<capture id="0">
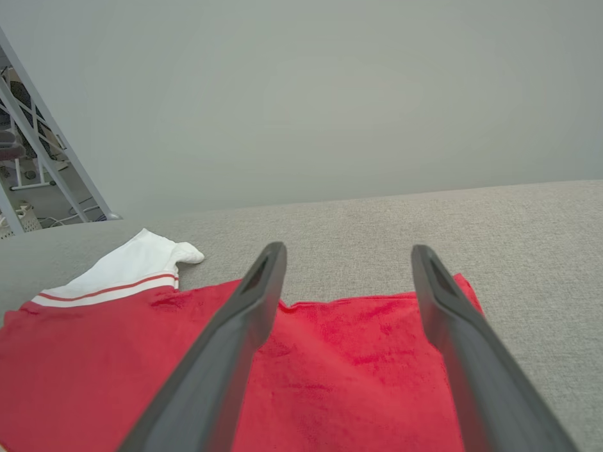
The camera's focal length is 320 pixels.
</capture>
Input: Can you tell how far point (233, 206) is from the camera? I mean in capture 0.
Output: Around 0.756 m.
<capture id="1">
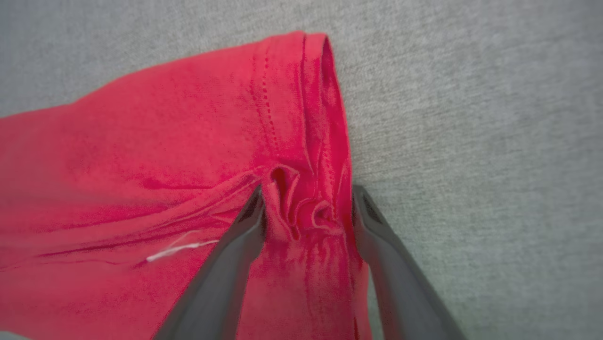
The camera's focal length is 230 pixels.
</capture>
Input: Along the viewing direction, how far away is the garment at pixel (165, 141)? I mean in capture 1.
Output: Around 0.113 m.
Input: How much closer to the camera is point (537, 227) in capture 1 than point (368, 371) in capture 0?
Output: 0.121 m.
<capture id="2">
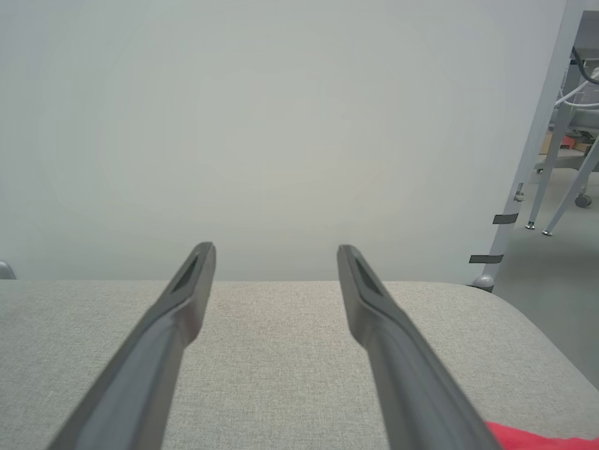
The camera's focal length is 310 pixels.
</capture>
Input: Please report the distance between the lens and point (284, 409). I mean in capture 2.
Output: Around 0.279 m.
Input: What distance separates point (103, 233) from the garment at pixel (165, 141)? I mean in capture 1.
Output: Around 0.066 m.
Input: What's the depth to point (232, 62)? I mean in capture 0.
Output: Around 0.570 m.
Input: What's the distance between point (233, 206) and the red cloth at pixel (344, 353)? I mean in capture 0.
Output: Around 0.589 m.
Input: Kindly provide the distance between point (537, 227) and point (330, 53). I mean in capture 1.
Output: Around 0.100 m.
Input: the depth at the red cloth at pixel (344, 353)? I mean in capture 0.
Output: Around 0.214 m.
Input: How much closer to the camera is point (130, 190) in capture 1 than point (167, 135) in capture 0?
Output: 0.574 m.
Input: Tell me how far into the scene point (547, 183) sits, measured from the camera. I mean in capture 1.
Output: Around 0.078 m.
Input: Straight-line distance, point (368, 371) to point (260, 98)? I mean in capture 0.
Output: Around 0.530 m.
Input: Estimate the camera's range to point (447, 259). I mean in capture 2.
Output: Around 0.692 m.
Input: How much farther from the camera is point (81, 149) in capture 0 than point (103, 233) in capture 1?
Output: 0.648 m.
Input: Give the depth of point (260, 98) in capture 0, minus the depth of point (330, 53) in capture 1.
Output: 0.508 m.
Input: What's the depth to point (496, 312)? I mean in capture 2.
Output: Around 0.439 m.
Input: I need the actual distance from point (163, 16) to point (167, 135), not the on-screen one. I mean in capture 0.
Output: Around 0.224 m.
